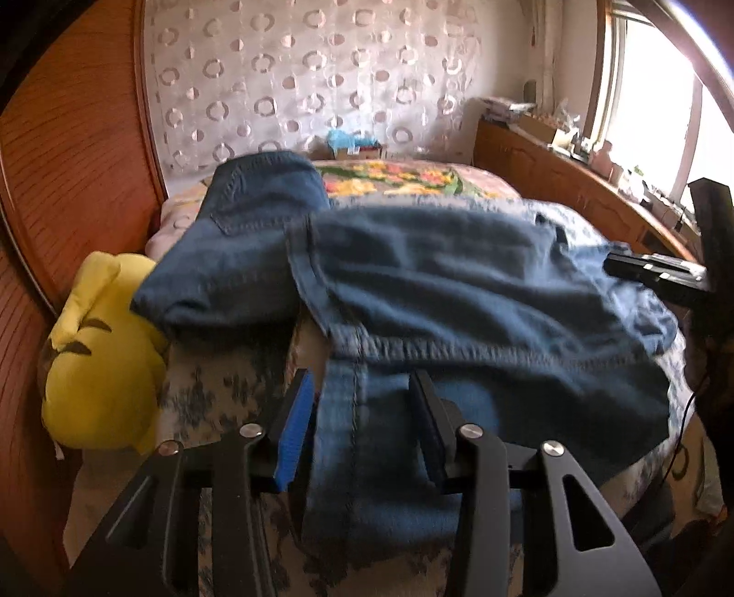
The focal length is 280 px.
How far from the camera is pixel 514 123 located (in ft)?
4.513

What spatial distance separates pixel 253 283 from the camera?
180mm

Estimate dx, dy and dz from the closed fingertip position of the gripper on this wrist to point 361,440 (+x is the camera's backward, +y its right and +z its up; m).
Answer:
(0.023, 0.001, -0.019)

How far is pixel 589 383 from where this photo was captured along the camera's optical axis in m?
0.125

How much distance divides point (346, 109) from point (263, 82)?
1.875ft

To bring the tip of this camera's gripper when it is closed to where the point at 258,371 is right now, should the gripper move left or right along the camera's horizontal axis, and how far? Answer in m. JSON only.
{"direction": "left", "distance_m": 0.070}

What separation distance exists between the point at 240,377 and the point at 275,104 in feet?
5.981

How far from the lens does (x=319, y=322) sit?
14.4 cm

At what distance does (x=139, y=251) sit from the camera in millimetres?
682

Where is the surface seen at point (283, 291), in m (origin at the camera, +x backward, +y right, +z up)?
(-0.181, -0.050, 0.011)

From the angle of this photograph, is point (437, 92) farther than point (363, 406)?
Yes

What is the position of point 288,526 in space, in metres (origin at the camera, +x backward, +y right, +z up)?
(-0.115, -0.038, -0.116)

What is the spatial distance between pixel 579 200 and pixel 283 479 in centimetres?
164.5

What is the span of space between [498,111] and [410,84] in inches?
25.22

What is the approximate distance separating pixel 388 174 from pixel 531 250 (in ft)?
3.404

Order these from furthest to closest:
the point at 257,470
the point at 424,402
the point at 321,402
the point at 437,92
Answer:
1. the point at 437,92
2. the point at 321,402
3. the point at 424,402
4. the point at 257,470

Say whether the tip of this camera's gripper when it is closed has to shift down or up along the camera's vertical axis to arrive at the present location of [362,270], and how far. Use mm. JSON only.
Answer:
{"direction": "up", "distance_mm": 56}

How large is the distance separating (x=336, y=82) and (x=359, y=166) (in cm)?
81.4

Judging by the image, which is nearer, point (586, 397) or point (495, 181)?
point (586, 397)

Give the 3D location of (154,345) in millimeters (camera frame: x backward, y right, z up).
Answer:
(-354, -319, -57)

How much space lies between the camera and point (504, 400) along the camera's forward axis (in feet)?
0.430

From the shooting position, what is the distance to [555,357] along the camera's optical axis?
0.141 meters

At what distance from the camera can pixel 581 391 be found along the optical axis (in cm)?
12.3

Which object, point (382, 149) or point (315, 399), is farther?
point (382, 149)

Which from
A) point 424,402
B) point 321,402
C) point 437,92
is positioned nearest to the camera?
point 424,402

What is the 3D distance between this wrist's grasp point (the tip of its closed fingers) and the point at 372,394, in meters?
0.011

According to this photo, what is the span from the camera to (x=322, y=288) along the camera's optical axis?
6.13 inches
